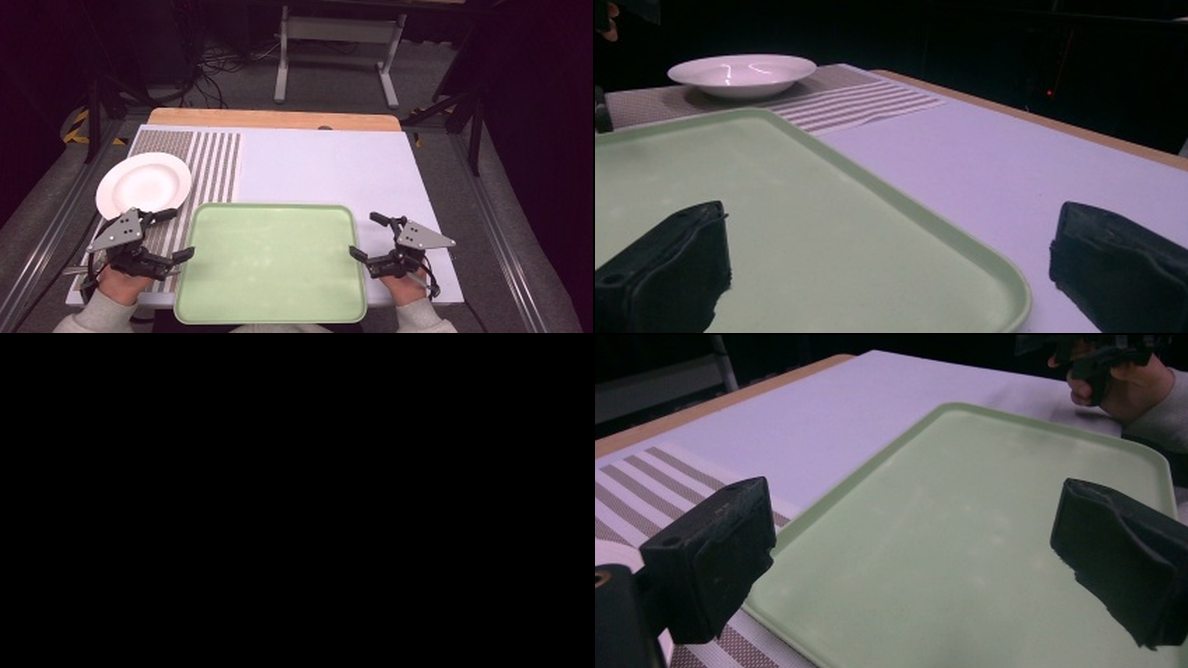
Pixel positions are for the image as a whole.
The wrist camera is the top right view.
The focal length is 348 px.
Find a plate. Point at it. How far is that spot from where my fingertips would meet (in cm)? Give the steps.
Where the fingertips would meet: pixel (886, 211), depth ≈ 11.2 cm
Plate: pixel (742, 73), depth ≈ 57.3 cm
Ahead = object depth - fingertip depth = 57.3 - 11.2 = 46.1 cm
Right of the fingertips ≈ -20.2 cm
Down from the fingertips ≈ -20.0 cm
Total distance = √(ahead² + right² + down²) = √(46.1² + (-20.2)² + (-20.0)²) = 54.2 cm
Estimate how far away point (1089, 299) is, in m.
0.08
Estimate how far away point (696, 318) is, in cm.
6.9
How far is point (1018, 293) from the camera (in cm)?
18.4
